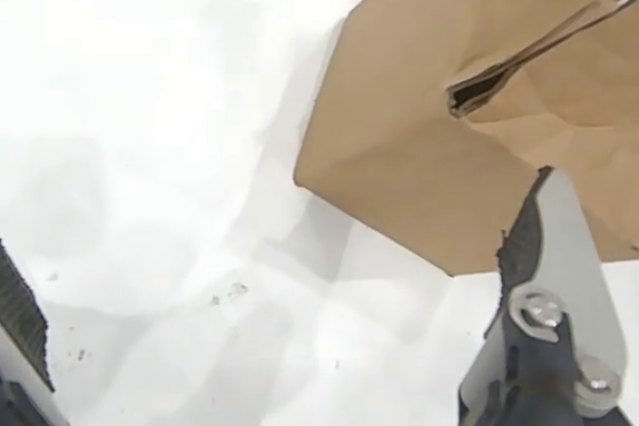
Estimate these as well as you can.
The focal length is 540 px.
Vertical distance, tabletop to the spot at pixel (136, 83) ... 0.0cm
